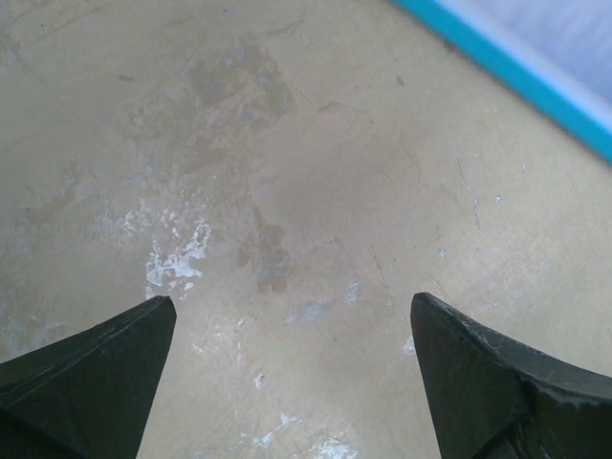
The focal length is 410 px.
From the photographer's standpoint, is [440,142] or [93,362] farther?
[440,142]

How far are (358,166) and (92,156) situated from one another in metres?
0.225

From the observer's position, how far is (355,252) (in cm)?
35.2

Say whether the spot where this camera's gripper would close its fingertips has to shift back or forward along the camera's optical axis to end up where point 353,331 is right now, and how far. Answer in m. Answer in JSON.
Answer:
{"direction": "forward", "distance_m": 0.200}

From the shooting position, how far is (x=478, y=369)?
9.0cm

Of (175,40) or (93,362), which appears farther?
(175,40)

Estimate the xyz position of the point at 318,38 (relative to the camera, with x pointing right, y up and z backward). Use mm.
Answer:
(12, 169, -364)

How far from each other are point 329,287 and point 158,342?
0.228 meters

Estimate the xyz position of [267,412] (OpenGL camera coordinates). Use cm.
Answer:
(-3.2, -15.2, -34.0)

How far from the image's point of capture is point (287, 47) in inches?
14.24

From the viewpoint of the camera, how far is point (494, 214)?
1.184 feet

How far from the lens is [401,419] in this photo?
345mm

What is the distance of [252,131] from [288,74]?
60 millimetres

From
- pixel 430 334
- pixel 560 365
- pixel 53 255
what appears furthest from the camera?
pixel 53 255

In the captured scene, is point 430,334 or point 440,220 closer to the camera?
point 430,334

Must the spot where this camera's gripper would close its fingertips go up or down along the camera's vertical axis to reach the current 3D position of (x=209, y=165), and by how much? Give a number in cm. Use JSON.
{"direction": "up", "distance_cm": 8.0}

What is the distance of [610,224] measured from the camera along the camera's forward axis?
0.365 m

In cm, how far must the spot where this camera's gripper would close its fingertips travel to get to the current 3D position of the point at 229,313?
20.9

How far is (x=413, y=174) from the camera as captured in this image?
35.9cm

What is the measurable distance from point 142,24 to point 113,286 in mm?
225

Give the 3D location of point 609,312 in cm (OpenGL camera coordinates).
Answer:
(27.4, -7.5, -36.1)

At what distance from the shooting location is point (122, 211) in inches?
13.59

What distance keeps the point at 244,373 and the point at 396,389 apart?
0.130 m

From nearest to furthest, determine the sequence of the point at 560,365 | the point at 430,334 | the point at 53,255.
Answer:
1. the point at 560,365
2. the point at 430,334
3. the point at 53,255

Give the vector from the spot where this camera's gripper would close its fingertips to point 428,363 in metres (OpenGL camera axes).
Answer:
(0.043, -0.016, 0.021)

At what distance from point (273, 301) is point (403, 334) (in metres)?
0.114

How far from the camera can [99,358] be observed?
9.5cm
